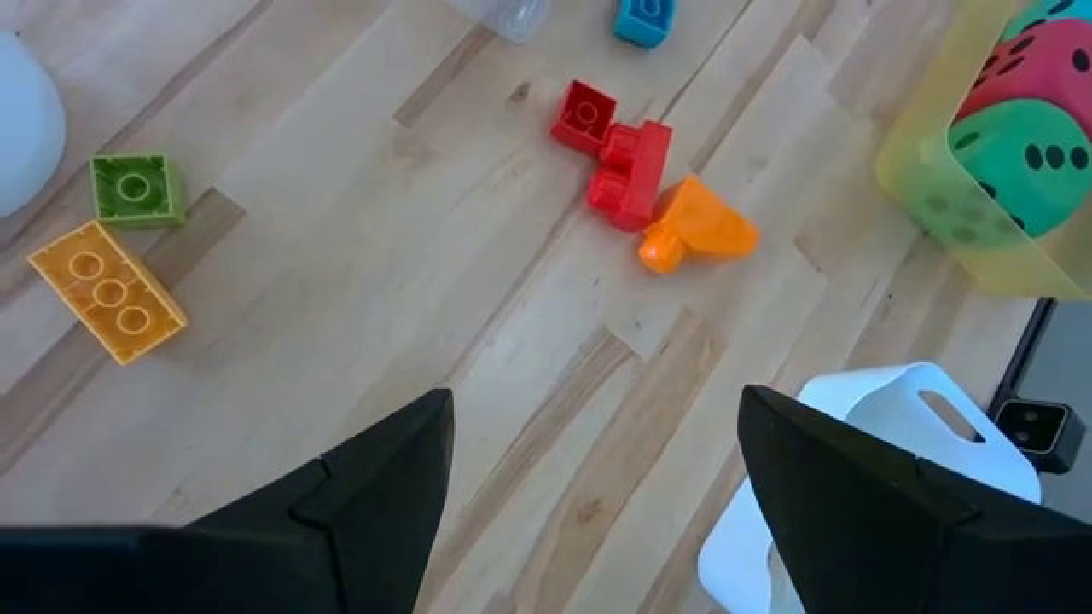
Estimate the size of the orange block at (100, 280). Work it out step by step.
Actual size ≈ 6.3 cm
Edge pixels: (63, 238), (157, 344)
Size in pixels = √((157 - 63)² + (344 - 238)²) = 142 px
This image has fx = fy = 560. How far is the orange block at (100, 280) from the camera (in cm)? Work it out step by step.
Depth = focal length × actual size / size in pixels = 560 × 6.3 / 142 = 24.8 cm
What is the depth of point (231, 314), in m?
0.29
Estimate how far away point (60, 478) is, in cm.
26.6
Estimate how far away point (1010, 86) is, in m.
0.40
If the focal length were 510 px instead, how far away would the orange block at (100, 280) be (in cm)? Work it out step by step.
Depth = focal length × actual size / size in pixels = 510 × 6.3 / 142 = 22.6 cm
